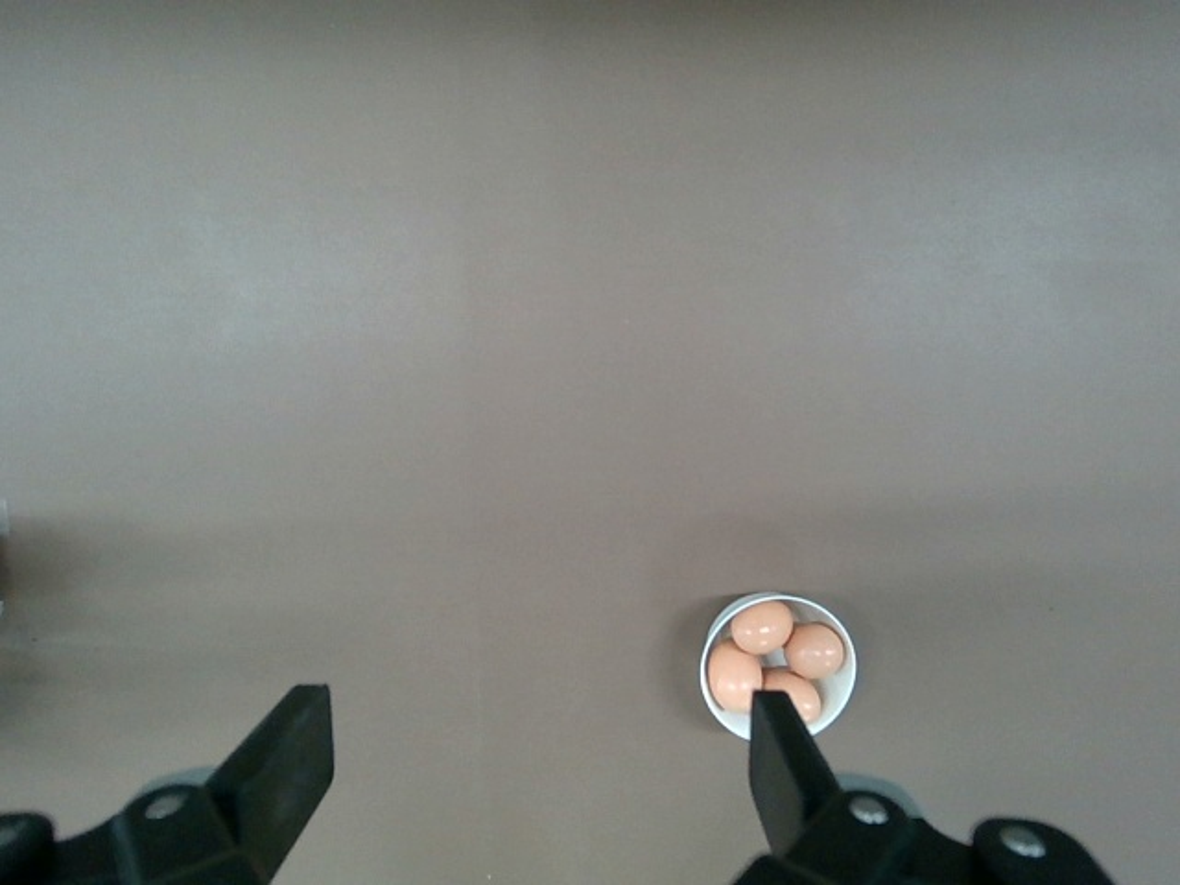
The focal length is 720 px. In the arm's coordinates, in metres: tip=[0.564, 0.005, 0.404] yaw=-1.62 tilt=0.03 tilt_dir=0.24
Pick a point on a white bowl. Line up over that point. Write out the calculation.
White bowl: pixel (830, 703)
Spot straight below the gripper: (579, 475)
Error right in the picture ~ 0.190 m
Error up in the picture ~ -0.172 m
Picture right, in the arm's axes = (cos(yaw), sin(yaw)) = (cos(-1.62), sin(-1.62)) = (-0.049, -0.999)
Picture up, in the arm's axes = (-sin(yaw), cos(yaw)) = (0.999, -0.049)
Move = error right * picture right + error up * picture up = 0.190 * (-0.049, -0.999) + (-0.172) * (0.999, -0.049) = (-0.181, -0.181) m
Goal = tip + move = (0.564, 0.005) + (-0.181, -0.181) = (0.383, -0.176) m
Distance to move = sqrt((-0.181)**2 + (-0.181)**2) = 0.256 m
Lined up before the move (within 0.02 m)? 0.256 >= 0.02, so no
